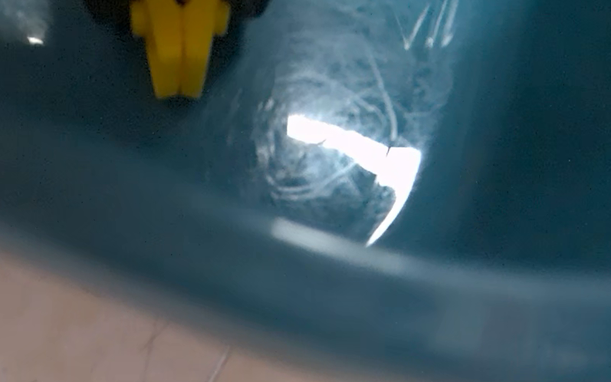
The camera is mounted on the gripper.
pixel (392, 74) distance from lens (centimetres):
10.7
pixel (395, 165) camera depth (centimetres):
10.0
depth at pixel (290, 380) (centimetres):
8.6
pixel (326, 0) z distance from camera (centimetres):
10.8
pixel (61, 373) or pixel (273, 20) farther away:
pixel (273, 20)
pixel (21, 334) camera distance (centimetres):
7.6
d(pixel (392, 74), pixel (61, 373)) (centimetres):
7.9
